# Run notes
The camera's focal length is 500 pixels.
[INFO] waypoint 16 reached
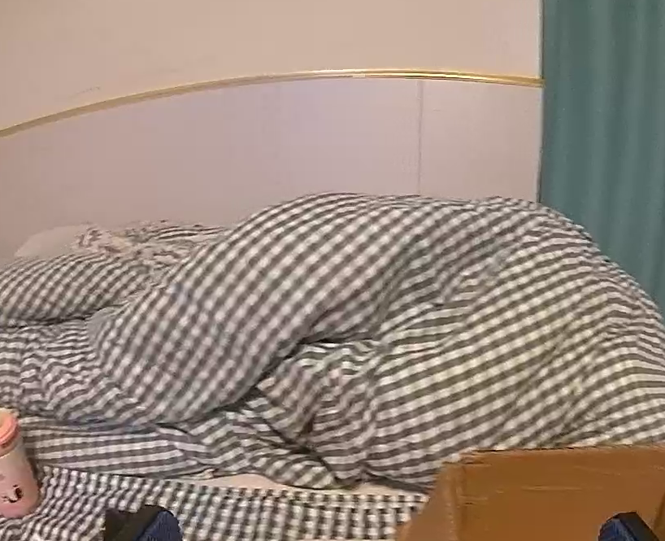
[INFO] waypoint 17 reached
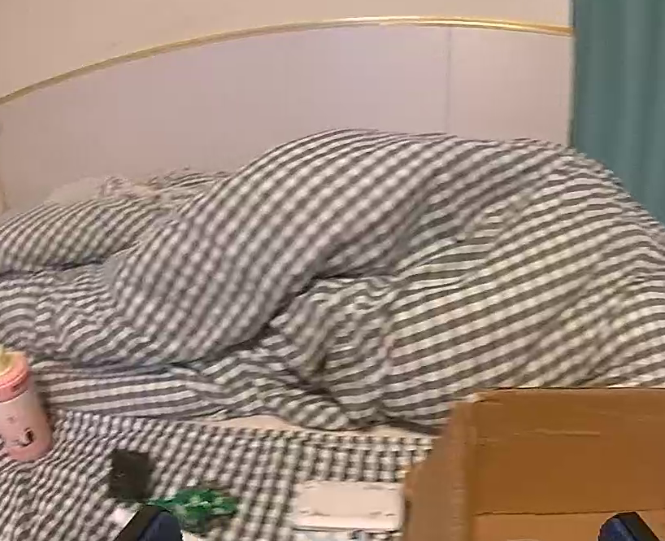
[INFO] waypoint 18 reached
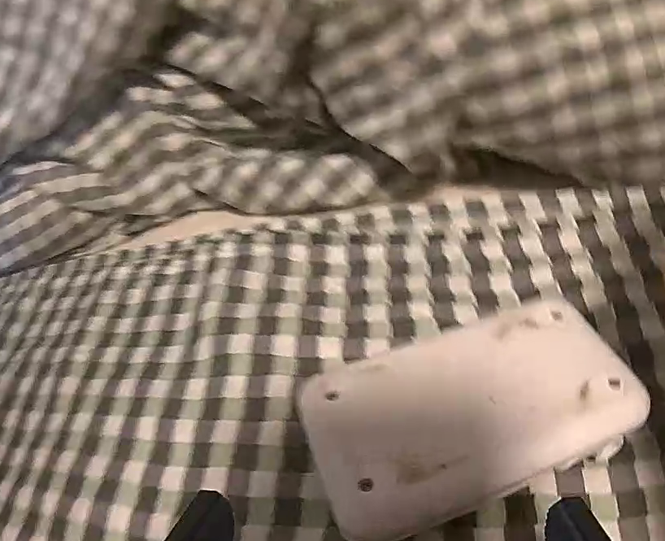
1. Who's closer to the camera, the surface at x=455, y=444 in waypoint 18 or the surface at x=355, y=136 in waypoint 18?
The surface at x=455, y=444 in waypoint 18.
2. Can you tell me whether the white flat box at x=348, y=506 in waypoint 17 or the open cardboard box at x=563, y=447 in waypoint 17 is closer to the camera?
It's the open cardboard box.
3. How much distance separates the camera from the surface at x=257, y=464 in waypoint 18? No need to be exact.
165 millimeters from the camera.
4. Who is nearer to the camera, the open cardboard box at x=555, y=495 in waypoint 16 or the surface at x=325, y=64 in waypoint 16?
The open cardboard box at x=555, y=495 in waypoint 16 is closer to the camera.
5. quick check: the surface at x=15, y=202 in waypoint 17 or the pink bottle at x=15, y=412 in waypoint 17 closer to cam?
Going with the pink bottle at x=15, y=412 in waypoint 17.
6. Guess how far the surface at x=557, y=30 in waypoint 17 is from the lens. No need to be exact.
The surface at x=557, y=30 in waypoint 17 sits about 1145 millimeters away.
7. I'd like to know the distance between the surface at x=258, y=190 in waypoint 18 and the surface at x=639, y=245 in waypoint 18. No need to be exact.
approx 204 millimeters
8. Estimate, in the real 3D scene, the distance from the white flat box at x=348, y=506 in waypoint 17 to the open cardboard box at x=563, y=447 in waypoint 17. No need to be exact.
It's about 215 millimeters.
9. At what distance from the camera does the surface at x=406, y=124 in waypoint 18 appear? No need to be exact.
Its depth is about 228 millimeters.
